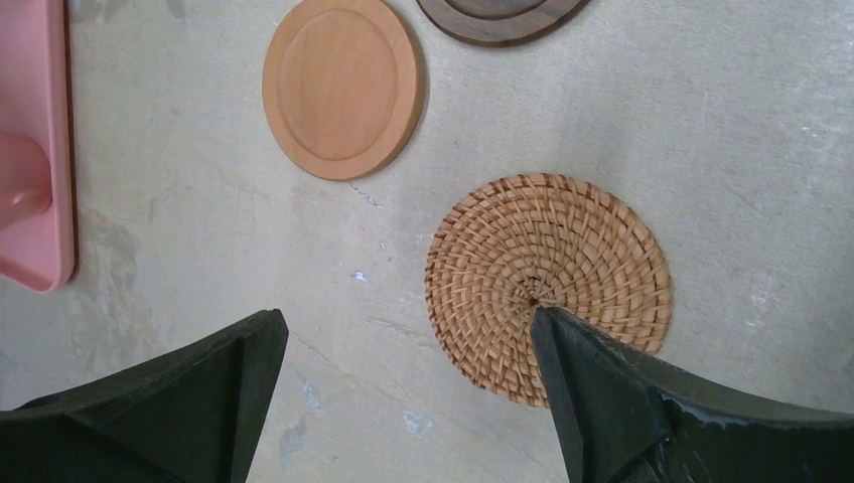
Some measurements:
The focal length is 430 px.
To bring the orange-brown wooden coaster seen at column 342, row 64 to the woven disc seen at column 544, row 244, should the robot move it toward the left or the right side of the image?
right

To get the woven disc to the orange-brown wooden coaster seen at column 342, row 64, which way does it have to go in the frame: down or up?
up

